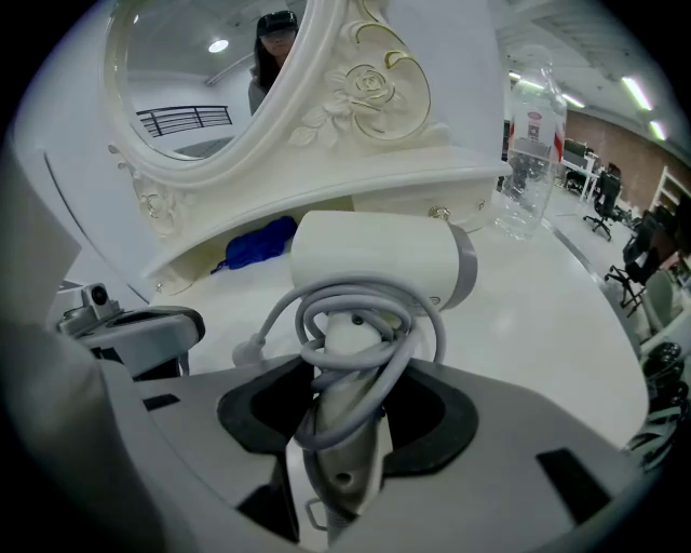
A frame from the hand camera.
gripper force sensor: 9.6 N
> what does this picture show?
a gripper's view of a white vanity table with a hair dryer, a plastic bottle and an ornate mirror, with an office-like room behind it.
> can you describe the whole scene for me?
a fisheye camera looks over a gripper at a white dressing table with carved, gold-trimmed decoration and an oval mirror, where a person in a dark cap is reflected. on the table are a white and grey hair dryer with its cord coiled up, a clear plastic bottle and something blue and crumpled. off to the right is a big room with black office chairs and long ceiling lights.
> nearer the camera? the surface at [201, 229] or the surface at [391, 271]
the surface at [391, 271]
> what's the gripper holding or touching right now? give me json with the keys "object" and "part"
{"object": "hair dryer", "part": "handle, with the grey cord wrapped around it"}
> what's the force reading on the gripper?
9.6 N
